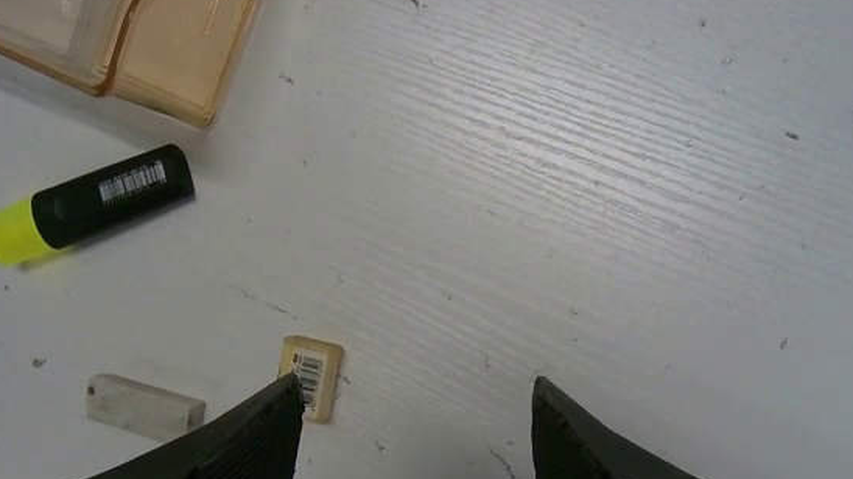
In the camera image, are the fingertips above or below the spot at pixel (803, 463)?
In the camera image, the fingertips are above the spot at pixel (803, 463).
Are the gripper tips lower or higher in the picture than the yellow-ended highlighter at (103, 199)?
The gripper tips are lower in the picture.
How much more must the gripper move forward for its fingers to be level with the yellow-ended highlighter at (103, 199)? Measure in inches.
About 5.0in along the axis.
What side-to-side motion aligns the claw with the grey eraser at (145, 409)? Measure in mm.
Something like 126mm to the left.
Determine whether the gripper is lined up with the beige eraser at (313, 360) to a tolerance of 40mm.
No.
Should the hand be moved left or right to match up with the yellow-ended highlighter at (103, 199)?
Looks like left.
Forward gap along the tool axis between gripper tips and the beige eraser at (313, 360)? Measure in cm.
I'd say 6.3cm.
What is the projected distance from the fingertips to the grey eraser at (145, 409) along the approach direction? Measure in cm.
Around 5.8cm forward.
